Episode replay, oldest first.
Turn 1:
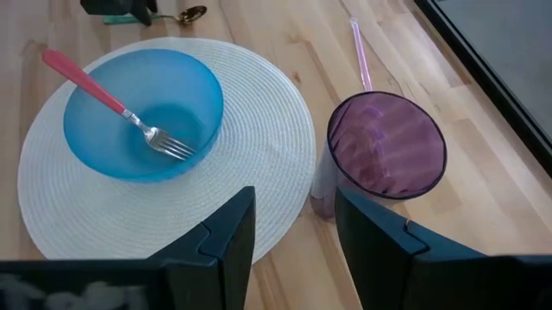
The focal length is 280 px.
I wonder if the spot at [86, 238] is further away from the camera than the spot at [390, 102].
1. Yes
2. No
1
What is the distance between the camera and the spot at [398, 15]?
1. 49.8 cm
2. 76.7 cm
1
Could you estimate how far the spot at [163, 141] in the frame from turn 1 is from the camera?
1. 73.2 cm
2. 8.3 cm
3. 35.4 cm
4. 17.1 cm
3
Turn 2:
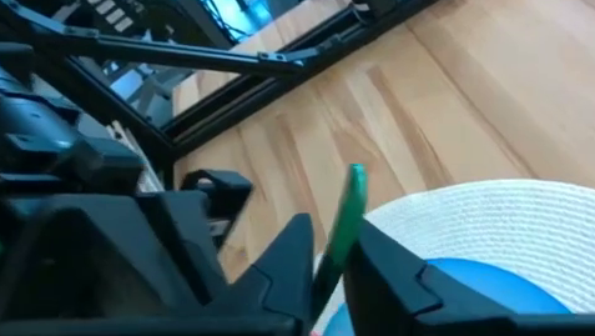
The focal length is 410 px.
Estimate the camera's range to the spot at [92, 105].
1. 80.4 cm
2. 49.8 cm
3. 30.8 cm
2
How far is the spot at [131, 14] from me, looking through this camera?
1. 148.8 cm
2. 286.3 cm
1
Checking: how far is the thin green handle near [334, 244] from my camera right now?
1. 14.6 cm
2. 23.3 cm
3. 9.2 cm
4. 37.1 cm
3
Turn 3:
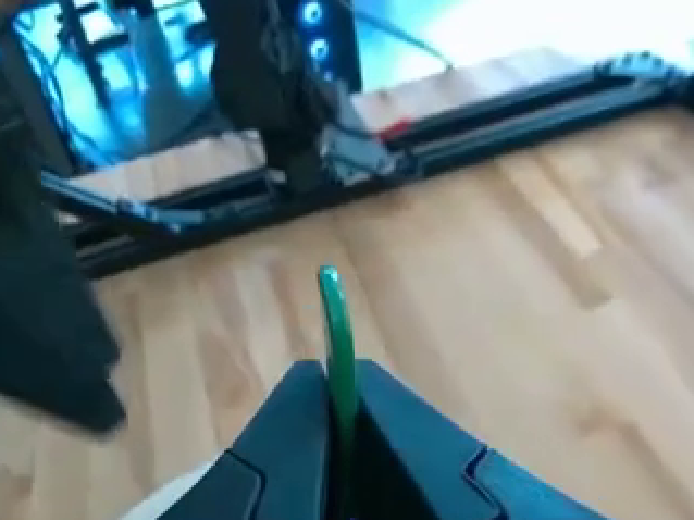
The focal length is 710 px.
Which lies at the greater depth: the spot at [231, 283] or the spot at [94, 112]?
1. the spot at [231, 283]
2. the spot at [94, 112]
2
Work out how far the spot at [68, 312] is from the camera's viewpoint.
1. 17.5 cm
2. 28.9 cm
1
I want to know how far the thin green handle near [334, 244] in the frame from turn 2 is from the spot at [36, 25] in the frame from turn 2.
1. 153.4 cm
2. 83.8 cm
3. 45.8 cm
3
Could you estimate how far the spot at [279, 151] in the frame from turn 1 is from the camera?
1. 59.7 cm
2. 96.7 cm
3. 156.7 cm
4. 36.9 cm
4
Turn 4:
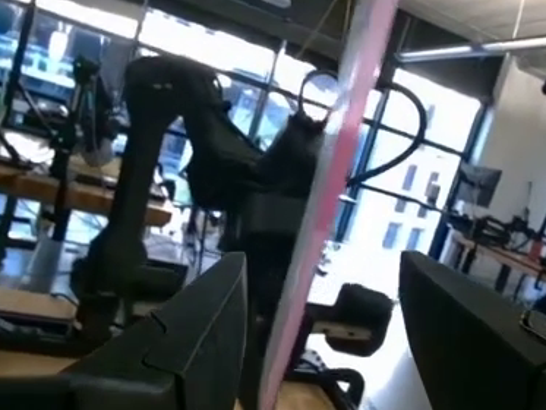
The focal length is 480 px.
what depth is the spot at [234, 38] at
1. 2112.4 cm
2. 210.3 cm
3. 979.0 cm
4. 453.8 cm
4
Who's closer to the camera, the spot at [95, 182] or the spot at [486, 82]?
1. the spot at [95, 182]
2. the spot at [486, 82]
1
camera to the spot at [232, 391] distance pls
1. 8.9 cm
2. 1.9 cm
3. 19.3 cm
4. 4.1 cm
1
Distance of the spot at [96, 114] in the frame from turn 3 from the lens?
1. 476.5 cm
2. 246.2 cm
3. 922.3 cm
2
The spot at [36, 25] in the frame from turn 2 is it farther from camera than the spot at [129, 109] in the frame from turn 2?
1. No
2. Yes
1
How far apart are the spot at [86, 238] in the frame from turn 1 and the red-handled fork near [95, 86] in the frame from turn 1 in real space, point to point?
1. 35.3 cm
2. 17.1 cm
2
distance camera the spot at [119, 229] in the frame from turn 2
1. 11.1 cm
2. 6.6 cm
1
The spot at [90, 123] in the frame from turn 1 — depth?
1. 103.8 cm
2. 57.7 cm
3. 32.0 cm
3
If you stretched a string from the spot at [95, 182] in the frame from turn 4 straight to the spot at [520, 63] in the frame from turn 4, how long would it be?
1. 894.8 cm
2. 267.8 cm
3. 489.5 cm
3
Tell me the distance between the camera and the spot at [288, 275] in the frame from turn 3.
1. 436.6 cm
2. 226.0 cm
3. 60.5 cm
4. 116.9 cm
3
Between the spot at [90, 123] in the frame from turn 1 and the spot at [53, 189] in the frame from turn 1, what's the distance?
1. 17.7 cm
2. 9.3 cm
2
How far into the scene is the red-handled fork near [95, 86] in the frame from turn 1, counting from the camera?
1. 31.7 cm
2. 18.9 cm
1
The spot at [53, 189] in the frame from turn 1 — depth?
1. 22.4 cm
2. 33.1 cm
2
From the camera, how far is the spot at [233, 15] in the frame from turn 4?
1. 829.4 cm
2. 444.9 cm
2
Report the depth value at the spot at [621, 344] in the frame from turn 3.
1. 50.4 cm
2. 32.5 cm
1
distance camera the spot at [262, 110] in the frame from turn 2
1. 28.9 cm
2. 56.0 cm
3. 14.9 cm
2
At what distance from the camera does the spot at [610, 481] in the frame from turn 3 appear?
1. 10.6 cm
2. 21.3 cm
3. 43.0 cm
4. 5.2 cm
3
